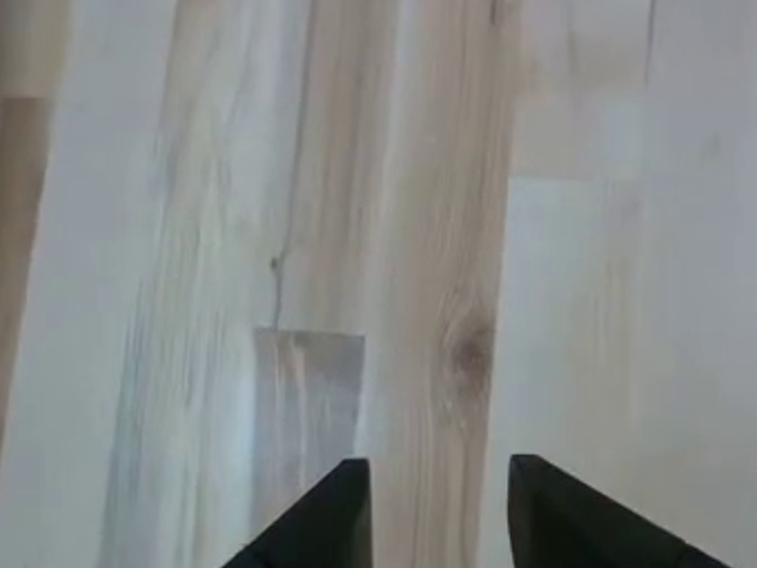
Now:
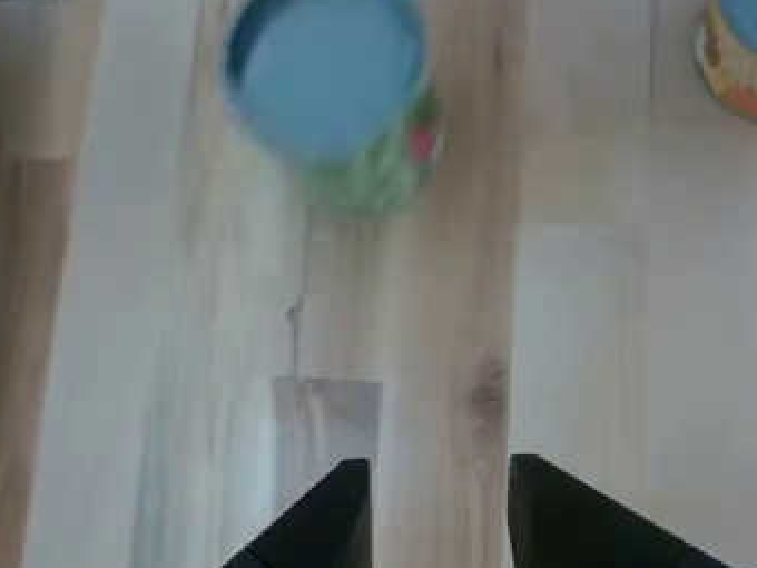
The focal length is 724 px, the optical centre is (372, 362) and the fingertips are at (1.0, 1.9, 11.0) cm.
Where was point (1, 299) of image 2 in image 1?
out of view
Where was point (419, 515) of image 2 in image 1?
[399, 471]
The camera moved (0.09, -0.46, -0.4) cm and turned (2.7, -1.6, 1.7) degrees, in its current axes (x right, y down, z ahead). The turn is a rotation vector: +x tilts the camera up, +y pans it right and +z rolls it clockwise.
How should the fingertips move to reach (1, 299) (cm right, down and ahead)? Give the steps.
Match in image 1: out of view, so can't triangulate
Estimated depth ≈ 28.9 cm
Right of the camera ≈ -15.0 cm
Down from the camera ≈ -2.6 cm
From the fingertips = (right, down, depth) − fingertips = (-15.0, -2.6, 28.9) − (1.0, 1.9, 11.0) = (-16.0, -4.5, 17.9) cm
Is that point where the fingertips would close? no
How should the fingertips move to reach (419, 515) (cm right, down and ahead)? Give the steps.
Match in image 1: (399, 471)
Lens distortion: small, but the point shifts too little to triangulate reliably
Estimated depth ≈ 24.6 cm
Right of the camera = (x − centre x) × depth ÷ focal length = (419 − 372) × 24.6 ÷ 724 = 1.6 cm
Down from the camera = (y − centre y) × depth ÷ focal length = (515 − 362) × 24.6 ÷ 724 = 5.2 cm
From the fingertips = (right, down, depth) − fingertips = (1.6, 5.2, 24.6) − (1.0, 1.9, 11.0) = (0.6, 3.3, 13.6) cm
Is that point where the fingertips would close? no
